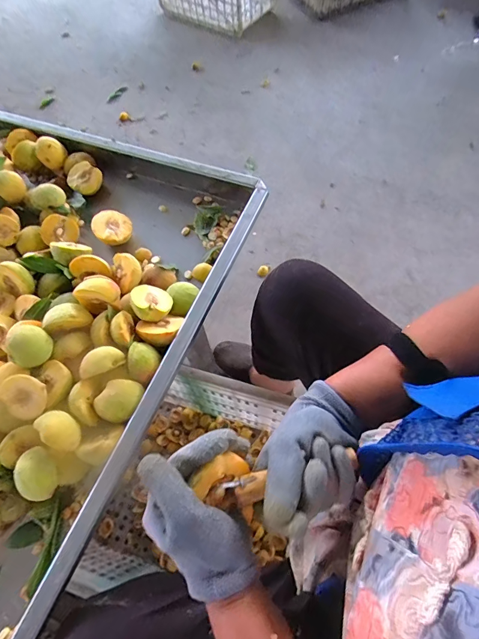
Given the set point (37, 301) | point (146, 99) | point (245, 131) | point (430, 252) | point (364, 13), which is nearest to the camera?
point (37, 301)

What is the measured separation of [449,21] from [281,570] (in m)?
2.234

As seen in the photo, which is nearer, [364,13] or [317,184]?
[317,184]

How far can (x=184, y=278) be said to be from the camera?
0.621 metres

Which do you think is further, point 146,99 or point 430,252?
point 146,99

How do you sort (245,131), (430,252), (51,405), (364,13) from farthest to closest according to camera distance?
(364,13), (245,131), (430,252), (51,405)

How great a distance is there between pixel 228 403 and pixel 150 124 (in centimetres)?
129.6

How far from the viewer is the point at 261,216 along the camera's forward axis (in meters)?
1.169

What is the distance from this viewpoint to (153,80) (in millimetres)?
1658

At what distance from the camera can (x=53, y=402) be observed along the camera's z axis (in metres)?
0.484

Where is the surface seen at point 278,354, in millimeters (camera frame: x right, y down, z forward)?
(61, 55, 587)

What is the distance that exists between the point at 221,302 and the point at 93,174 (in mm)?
449

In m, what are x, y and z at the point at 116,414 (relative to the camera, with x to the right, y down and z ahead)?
(-0.153, 0.119, 0.464)

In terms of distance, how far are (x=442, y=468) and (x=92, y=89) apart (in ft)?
6.436

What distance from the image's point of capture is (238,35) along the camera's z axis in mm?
1860

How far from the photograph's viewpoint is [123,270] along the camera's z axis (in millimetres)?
575

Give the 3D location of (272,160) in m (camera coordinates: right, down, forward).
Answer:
(0.117, -0.569, 1.334)

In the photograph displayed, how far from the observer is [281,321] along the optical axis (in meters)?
0.499

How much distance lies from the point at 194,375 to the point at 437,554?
48.0 centimetres

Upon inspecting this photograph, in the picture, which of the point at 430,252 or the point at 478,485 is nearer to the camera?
the point at 478,485

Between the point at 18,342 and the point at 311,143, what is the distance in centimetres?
125.4

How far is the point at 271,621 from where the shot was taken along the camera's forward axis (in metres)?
0.293

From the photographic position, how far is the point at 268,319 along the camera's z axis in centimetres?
53.0
